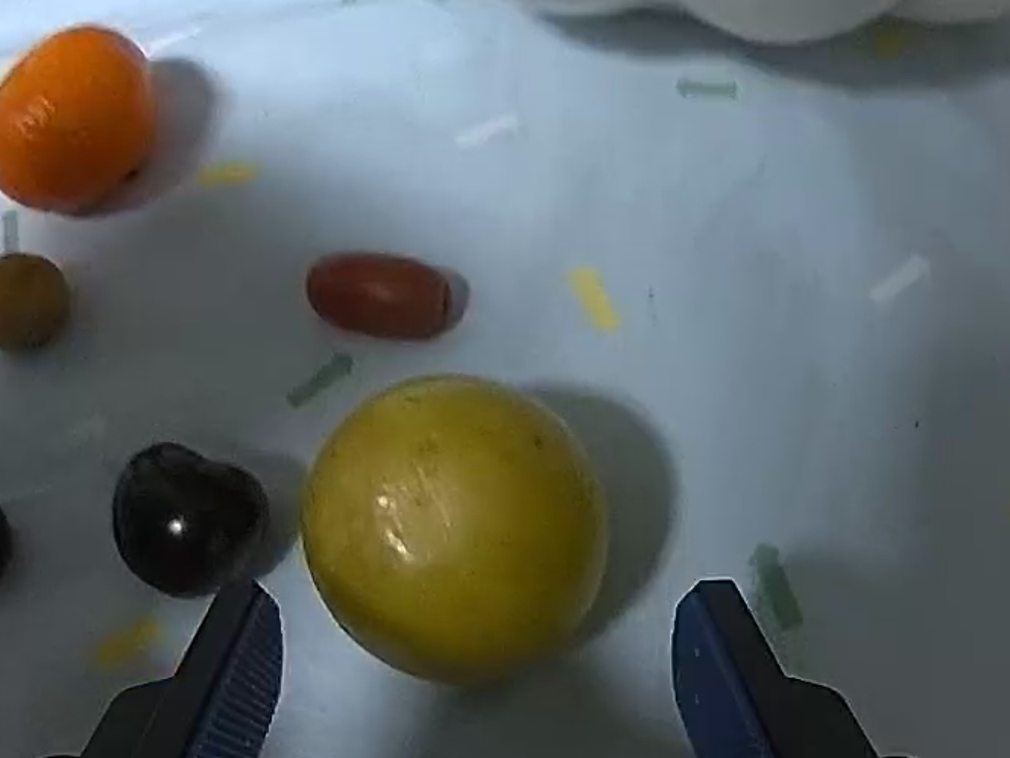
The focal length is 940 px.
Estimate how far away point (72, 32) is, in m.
0.197
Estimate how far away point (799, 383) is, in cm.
16.7
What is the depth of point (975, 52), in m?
0.205
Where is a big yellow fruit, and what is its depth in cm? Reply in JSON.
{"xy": [450, 499], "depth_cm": 12.4}
